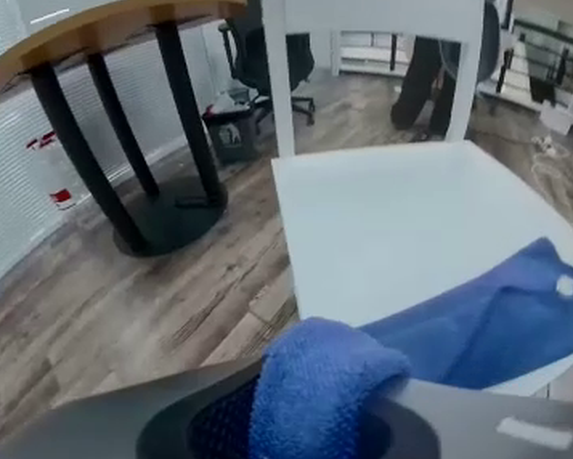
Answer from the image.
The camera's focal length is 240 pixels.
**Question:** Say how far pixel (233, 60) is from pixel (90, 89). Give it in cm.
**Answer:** The actual distance between pixel (233, 60) and pixel (90, 89) is close to 100.4 cm.

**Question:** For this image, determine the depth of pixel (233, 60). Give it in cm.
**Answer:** The camera is separated from pixel (233, 60) by 156.4 cm.

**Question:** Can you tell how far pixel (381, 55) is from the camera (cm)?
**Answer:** Measured from the camera, pixel (381, 55) is 270.5 cm away.

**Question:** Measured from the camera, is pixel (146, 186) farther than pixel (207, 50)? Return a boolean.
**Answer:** False

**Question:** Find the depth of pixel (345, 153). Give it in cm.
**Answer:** Along the camera's viewing axis, pixel (345, 153) is 38.8 cm out.

